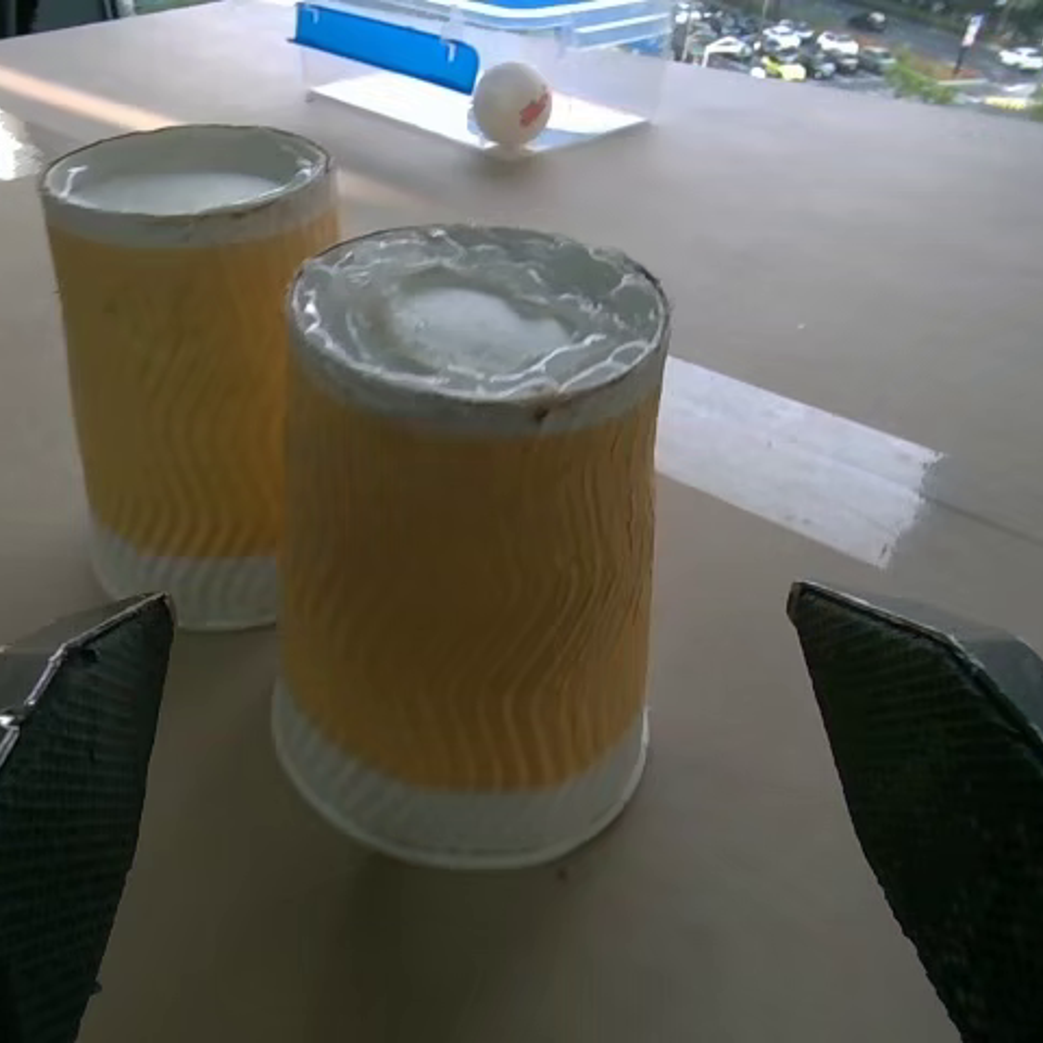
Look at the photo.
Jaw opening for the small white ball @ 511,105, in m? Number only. 0.039
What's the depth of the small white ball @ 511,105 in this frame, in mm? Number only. 404
